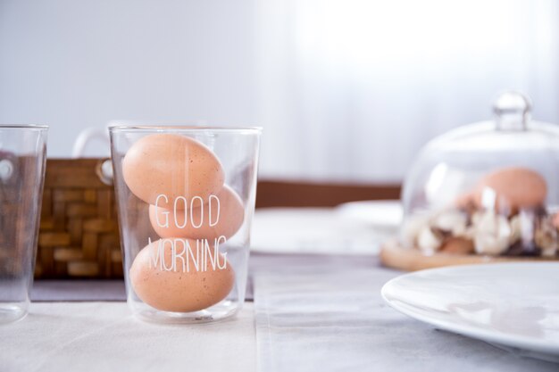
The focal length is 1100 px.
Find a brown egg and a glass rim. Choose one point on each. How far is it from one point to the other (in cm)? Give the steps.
Brown egg: at (180, 276), depth ≈ 60.0 cm
Glass rim: at (182, 128), depth ≈ 60.3 cm
Difference in the image plane ≈ 8.1 cm
Depth difference = 60.3 - 60.0 = 0.3 cm
Total distance = √(difference in the image plane² + depth difference²) = √(8.1² + 0.3²) = 8.1 cm
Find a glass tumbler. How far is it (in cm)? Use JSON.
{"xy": [186, 219], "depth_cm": 60.4}
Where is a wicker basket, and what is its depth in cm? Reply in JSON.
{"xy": [78, 222], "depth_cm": 74.5}
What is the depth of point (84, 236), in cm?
74.4
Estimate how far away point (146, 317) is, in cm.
61.1
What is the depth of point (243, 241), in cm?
62.9
